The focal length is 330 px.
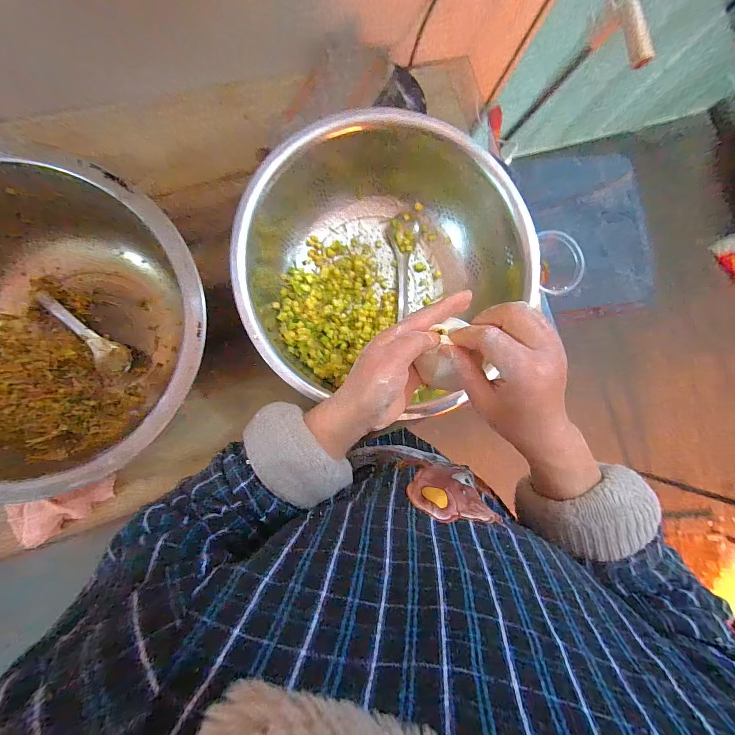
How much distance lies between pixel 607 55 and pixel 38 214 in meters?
1.617

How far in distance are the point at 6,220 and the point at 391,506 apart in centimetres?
57.5

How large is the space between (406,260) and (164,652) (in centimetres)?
48.0

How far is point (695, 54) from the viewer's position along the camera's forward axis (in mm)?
1156

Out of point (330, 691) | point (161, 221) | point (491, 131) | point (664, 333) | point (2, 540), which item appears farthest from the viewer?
point (664, 333)

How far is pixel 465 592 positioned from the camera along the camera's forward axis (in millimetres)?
164

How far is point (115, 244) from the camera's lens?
0.467 metres

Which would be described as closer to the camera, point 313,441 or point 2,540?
point 313,441

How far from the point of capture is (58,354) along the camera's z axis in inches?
17.48

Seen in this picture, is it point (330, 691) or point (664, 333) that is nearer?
point (330, 691)

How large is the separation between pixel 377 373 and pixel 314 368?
179 mm

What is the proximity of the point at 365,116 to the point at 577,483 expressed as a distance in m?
0.442

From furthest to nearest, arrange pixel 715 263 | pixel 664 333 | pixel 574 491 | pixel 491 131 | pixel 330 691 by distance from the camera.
1. pixel 715 263
2. pixel 664 333
3. pixel 491 131
4. pixel 574 491
5. pixel 330 691

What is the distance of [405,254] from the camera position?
0.500 meters

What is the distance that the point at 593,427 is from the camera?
1.459 meters

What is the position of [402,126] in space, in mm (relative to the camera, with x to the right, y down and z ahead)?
(42, -290, 401)

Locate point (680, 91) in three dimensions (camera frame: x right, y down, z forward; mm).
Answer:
(1192, -1052, 1269)

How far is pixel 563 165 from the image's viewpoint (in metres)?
0.743

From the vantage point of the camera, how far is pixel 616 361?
140.7cm

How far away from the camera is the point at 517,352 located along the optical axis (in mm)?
235

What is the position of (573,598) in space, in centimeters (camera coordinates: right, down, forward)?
(11.4, 12.7, 18.4)

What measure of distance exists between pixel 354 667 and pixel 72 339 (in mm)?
535

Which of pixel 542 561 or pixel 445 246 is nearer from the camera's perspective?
pixel 542 561
